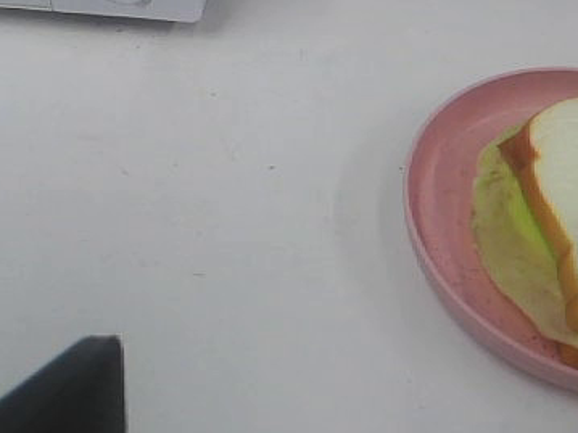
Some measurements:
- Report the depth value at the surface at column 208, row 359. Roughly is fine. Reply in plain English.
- The camera is separated from the surface at column 208, row 359 by 15 inches.
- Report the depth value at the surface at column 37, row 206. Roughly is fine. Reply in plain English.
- The camera is separated from the surface at column 37, row 206 by 18 inches.
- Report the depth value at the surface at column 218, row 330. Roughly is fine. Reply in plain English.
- The camera is separated from the surface at column 218, row 330 by 16 inches.
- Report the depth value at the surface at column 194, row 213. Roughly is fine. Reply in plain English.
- The camera is separated from the surface at column 194, row 213 by 18 inches.
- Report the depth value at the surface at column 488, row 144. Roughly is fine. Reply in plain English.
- The camera is separated from the surface at column 488, row 144 by 18 inches.
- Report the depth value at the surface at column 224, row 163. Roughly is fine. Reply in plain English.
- The camera is separated from the surface at column 224, row 163 by 18 inches.
